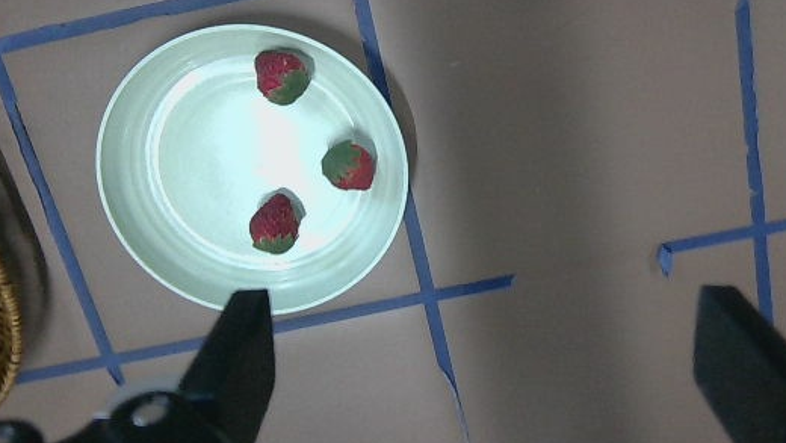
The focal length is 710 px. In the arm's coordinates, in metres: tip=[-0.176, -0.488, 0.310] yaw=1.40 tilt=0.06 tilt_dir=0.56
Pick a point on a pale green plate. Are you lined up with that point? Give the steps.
Pale green plate: pixel (197, 150)
Where the gripper would land: (442, 75)
Offset right in the picture ≈ -0.160 m
Offset up in the picture ≈ -0.045 m
Picture right, in the arm's axes = (cos(yaw), sin(yaw)) = (cos(1.40), sin(1.40)) = (0.170, 0.985)
Picture up, in the arm's axes = (-sin(yaw), cos(yaw)) = (-0.985, 0.170)
Move = offset right × picture right + offset up × picture up = -0.160 × (0.170, 0.985) + (-0.045) × (-0.985, 0.170) = (0.017, -0.165) m
Goal = tip + move = (-0.176, -0.488) + (0.017, -0.165) = (-0.159, -0.653) m
Length of the move = √(0.017² + (-0.165)²) = 0.166 m
Lined up (within 0.02 m)? 0.166 ≥ 0.02, so no
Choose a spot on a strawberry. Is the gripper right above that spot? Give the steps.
Strawberry: pixel (280, 71)
Where the gripper would land: (442, 75)
Offset right in the picture ≈ -0.097 m
Offset up in the picture ≈ 0.010 m
Picture right, in the arm's axes = (cos(yaw), sin(yaw)) = (cos(1.40), sin(1.40)) = (0.170, 0.985)
Picture up, in the arm's axes = (-sin(yaw), cos(yaw)) = (-0.985, 0.170)
Move = offset right × picture right + offset up × picture up = -0.097 × (0.170, 0.985) + 0.010 × (-0.985, 0.170) = (-0.026, -0.094) m
Goal = tip + move = (-0.176, -0.488) + (-0.026, -0.094) = (-0.202, -0.582) m
Length of the move = √((-0.026)² + (-0.094)²) = 0.098 m
Lined up (within 0.02 m)? 0.098 ≥ 0.02, so no
